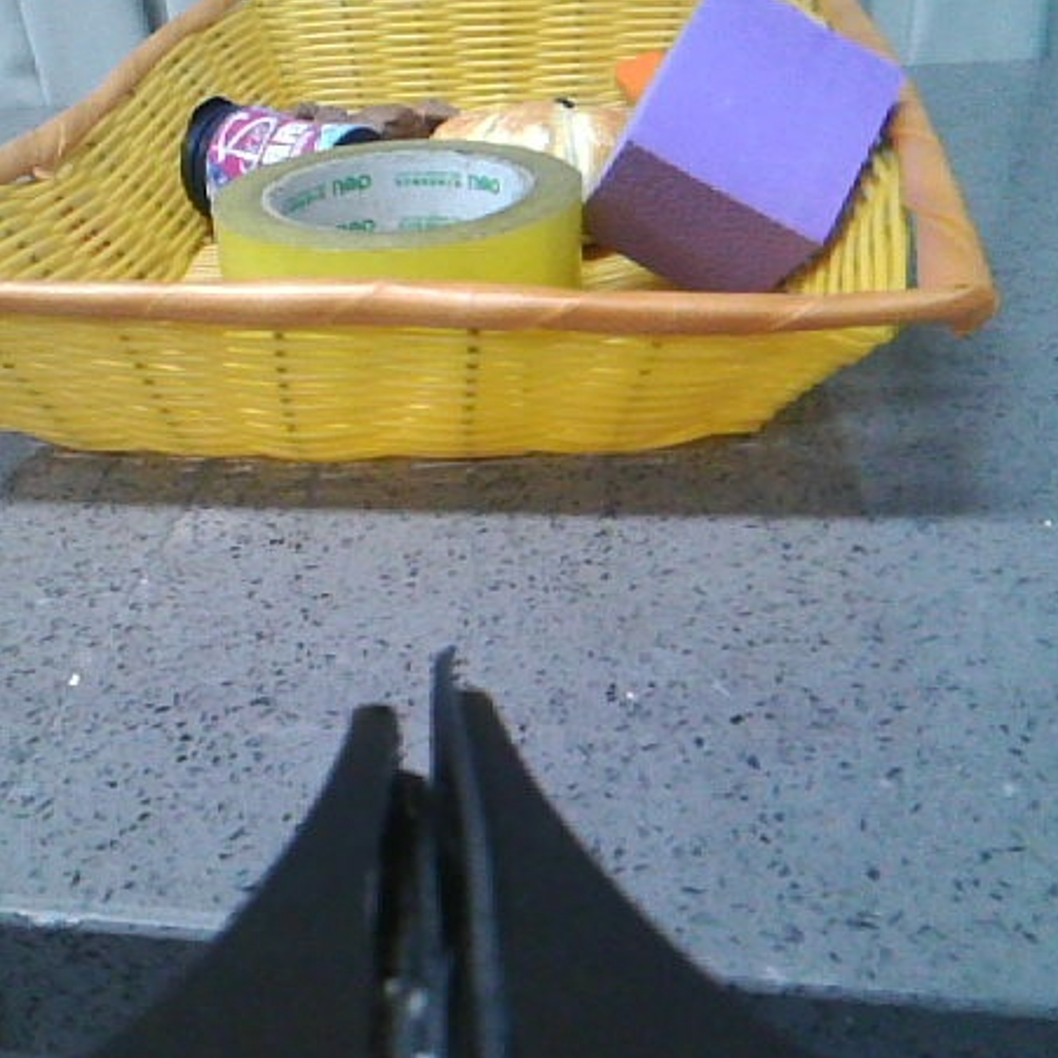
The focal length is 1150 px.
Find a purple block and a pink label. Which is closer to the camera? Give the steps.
Purple block: at (740, 134), depth: about 31.4 cm
Pink label: at (275, 134), depth: about 44.2 cm
Comparison: 31.4 < 44.2
Closer to the camera: purple block
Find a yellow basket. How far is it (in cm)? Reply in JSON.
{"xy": [367, 369], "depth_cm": 28.2}
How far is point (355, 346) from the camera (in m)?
0.28
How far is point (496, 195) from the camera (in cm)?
36.9
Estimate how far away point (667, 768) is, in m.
0.21
